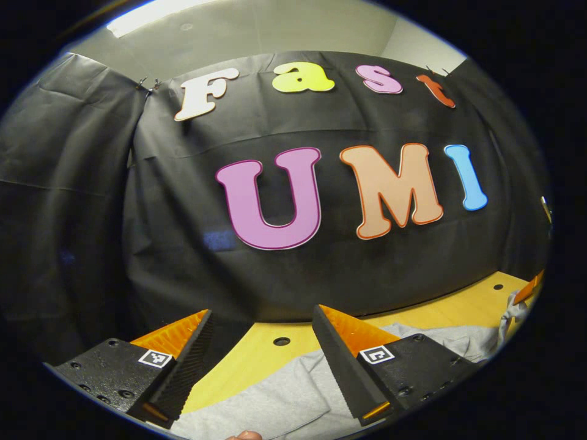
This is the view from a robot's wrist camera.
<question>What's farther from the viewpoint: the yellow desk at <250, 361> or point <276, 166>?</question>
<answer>point <276, 166></answer>
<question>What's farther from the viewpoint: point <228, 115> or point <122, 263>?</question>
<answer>point <228, 115></answer>
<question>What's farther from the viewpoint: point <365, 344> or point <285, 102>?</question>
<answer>point <285, 102></answer>
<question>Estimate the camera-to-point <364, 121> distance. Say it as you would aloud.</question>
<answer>twenty-four inches</answer>
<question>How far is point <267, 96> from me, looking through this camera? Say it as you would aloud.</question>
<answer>twenty-five inches</answer>
